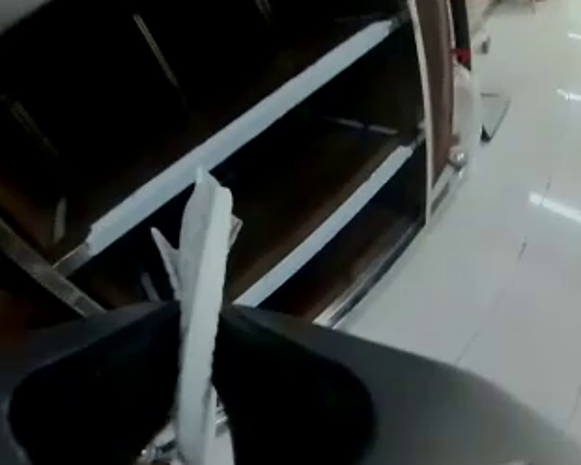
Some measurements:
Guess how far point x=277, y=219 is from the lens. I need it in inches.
~25.2 inches.
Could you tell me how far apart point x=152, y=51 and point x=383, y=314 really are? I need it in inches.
~41.6 inches.
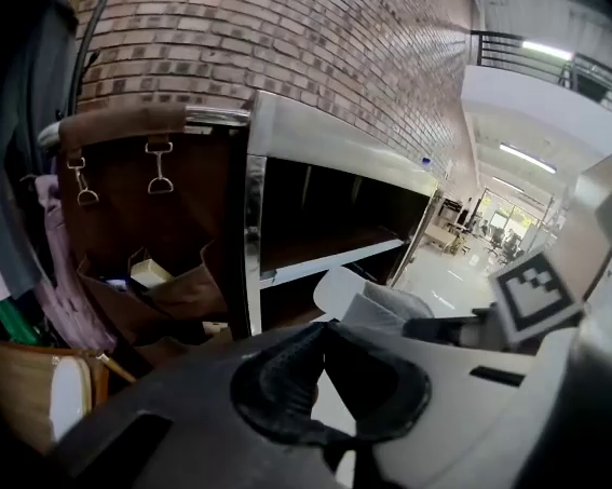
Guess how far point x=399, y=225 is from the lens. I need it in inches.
~29.1 inches.
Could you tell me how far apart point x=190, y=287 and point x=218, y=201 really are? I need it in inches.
~5.0 inches.
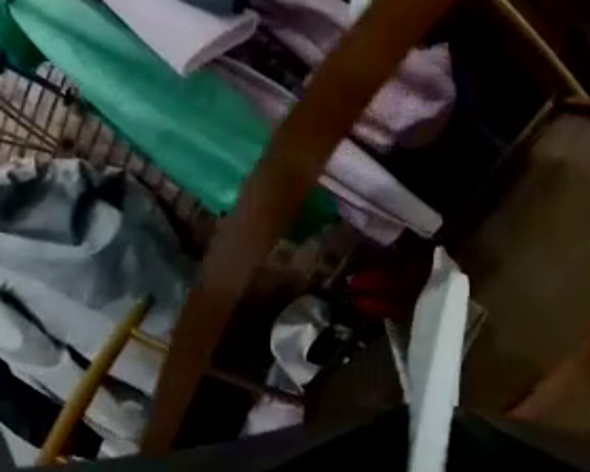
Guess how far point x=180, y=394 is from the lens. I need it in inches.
~7.6 inches.
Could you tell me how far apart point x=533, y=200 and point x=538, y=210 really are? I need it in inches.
~0.9 inches.
